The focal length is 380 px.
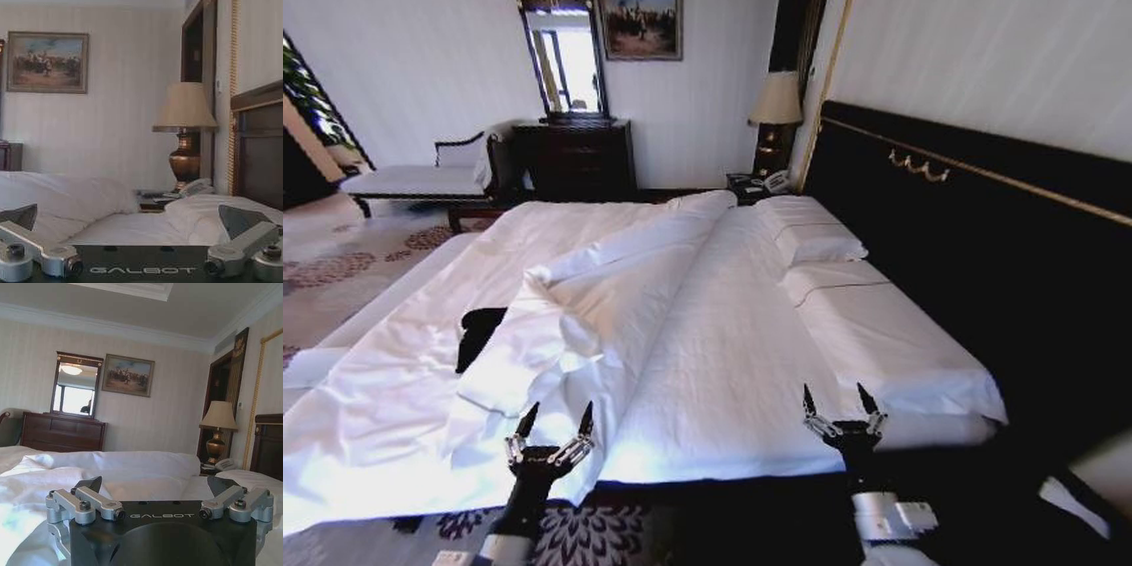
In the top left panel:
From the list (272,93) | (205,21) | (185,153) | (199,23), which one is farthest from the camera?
(199,23)

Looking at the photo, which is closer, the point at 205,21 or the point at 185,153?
the point at 185,153

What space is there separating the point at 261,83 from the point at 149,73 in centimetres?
201.3

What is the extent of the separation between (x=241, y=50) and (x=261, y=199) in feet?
2.78

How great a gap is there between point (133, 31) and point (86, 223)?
2.69 meters

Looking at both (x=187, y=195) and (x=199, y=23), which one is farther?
(x=199, y=23)

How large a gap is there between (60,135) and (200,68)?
146.8 cm

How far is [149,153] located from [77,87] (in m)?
0.95

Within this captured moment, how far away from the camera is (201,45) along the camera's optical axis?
349.2cm

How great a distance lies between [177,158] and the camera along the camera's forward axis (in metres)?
2.48

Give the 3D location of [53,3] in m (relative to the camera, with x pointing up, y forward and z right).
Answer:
(1.363, 3.667, -0.867)

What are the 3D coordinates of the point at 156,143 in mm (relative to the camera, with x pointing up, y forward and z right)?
(-15, 3775, 138)

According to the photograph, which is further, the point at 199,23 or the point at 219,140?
the point at 199,23

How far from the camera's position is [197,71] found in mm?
3592

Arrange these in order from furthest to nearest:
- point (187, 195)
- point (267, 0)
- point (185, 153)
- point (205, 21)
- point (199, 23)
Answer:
point (199, 23) > point (205, 21) > point (185, 153) > point (187, 195) > point (267, 0)

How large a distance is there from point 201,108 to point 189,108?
80mm

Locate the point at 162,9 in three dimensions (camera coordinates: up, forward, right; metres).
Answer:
(1.315, 3.778, 0.202)

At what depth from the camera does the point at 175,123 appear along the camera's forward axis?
2386 millimetres

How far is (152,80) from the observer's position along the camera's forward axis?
148.50 inches

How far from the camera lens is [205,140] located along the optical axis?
9.189 feet

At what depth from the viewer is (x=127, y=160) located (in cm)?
374.6

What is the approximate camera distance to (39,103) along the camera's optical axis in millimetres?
3659

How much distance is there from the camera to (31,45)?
11.947 ft
